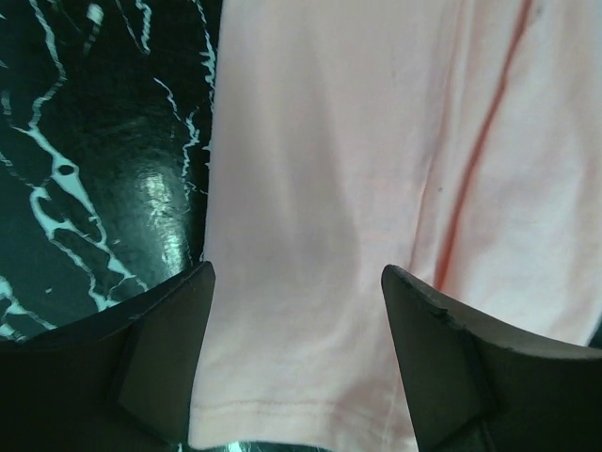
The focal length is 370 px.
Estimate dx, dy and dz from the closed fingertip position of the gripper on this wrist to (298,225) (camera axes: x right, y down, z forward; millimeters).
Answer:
(0, -21, 30)

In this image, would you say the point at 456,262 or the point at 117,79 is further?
the point at 456,262

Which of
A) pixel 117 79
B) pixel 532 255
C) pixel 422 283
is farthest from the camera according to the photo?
pixel 532 255

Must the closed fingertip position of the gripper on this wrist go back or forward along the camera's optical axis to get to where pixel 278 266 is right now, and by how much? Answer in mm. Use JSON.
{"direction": "forward", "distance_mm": 34}

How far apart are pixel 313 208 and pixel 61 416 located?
0.13 metres

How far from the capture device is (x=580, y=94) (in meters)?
0.18

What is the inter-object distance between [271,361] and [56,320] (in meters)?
0.11

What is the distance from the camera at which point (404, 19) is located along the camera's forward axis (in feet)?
0.54

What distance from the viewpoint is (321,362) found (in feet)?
0.65

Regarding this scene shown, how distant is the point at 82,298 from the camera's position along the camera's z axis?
6.79 inches

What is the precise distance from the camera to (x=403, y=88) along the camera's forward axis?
0.563 ft

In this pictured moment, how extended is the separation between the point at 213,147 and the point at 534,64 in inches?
6.33

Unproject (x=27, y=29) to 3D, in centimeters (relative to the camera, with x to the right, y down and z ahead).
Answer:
(-11.0, -8.0, 14.6)

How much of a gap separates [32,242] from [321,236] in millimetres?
133

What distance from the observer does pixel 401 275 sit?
12.9cm

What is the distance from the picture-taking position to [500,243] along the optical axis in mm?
198

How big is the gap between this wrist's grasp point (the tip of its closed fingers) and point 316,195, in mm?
46

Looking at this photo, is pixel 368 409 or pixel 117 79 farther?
pixel 368 409

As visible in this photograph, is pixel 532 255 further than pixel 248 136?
Yes

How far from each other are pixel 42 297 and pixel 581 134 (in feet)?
0.92

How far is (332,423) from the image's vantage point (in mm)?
208

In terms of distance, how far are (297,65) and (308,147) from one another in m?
0.04

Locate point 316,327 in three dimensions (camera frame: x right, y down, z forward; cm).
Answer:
(0.7, 5.1, 19.3)

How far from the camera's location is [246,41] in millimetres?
158

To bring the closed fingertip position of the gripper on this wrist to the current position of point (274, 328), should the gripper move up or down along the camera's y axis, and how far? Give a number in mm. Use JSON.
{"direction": "down", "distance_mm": 32}

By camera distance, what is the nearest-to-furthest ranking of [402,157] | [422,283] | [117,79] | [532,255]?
[422,283], [117,79], [402,157], [532,255]

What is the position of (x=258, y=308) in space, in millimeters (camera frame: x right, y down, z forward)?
(-22, 40, 186)
